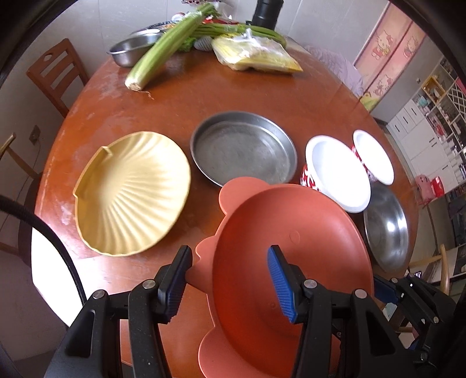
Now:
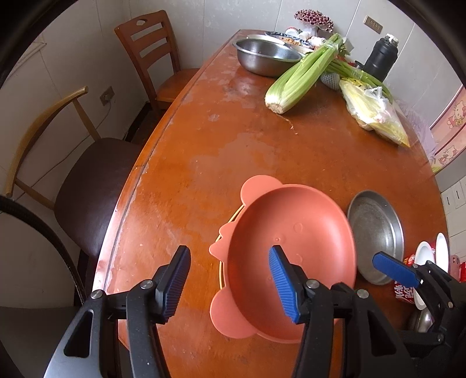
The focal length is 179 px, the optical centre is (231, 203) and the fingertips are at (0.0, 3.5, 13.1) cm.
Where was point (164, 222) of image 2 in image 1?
[59, 202]
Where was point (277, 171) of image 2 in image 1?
[130, 132]
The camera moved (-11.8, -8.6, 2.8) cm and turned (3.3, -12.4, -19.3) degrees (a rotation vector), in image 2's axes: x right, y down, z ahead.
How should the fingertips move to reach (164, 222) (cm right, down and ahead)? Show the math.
In image 1: (59, 202)
Lens distortion: too large to triangulate
Depth by eye ≈ 18.7 cm
Right of the camera ≈ -7.3 cm
Down from the camera ≈ 2.2 cm
Offset = (right, down, depth) − fingertips = (-7.3, 2.2, 18.7) − (0.0, 3.5, 13.1) = (-7.3, -1.3, 5.6) cm
Between the fingers? no
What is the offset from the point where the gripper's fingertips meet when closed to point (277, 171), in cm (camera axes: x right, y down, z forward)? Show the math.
In image 1: (130, 132)
Lens distortion: too large to triangulate
Depth by eye ≈ 22.5 cm
Right of the camera = (x − centre x) × depth ÷ focal length = (277 − 231) × 22.5 ÷ 179 = 5.8 cm
Down from the camera = (y − centre y) × depth ÷ focal length = (171 − 203) × 22.5 ÷ 179 = -4.0 cm
Offset = (right, down, depth) − fingertips = (5.8, -4.0, 22.5) − (0.0, 3.5, 13.1) = (5.8, -7.5, 9.4) cm
Between the fingers? no
